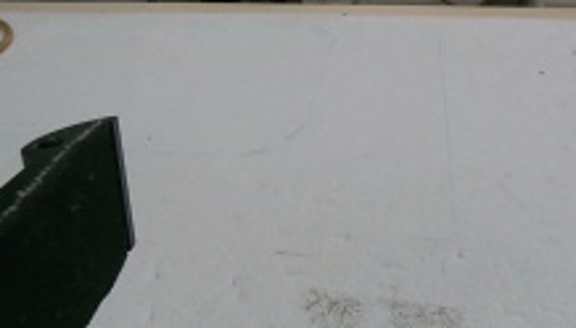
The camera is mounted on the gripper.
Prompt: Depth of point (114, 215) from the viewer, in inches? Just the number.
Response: 3.6

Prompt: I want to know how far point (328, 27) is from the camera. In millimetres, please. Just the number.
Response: 429

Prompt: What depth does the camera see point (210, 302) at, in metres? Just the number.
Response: 0.206

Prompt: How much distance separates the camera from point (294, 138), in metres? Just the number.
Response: 0.295

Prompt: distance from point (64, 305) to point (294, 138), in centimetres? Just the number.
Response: 22.2

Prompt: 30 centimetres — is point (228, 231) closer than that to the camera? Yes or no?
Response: yes

